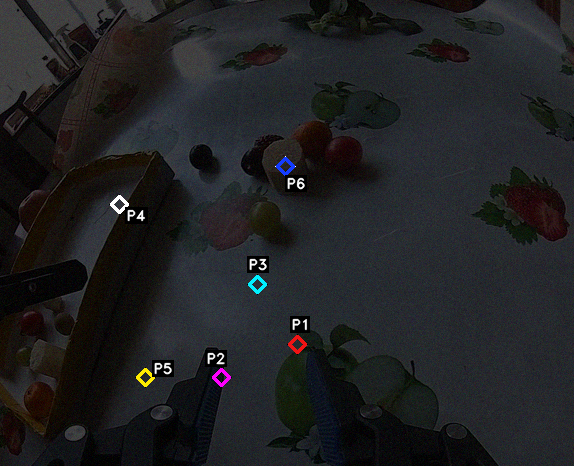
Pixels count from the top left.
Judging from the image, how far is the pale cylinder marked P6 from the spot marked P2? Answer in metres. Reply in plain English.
Roughly 0.165 meters in a straight line.
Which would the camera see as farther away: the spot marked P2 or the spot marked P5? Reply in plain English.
the spot marked P5
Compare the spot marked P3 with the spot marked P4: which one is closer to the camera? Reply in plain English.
The spot marked P3 is nearer the lens.
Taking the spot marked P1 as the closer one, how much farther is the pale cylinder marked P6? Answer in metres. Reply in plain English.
0.061 meters more distance.
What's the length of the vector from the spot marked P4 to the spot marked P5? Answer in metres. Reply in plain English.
roughly 0.213 meters
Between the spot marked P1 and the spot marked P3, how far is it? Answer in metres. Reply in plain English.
Roughly 0.054 meters in a straight line.
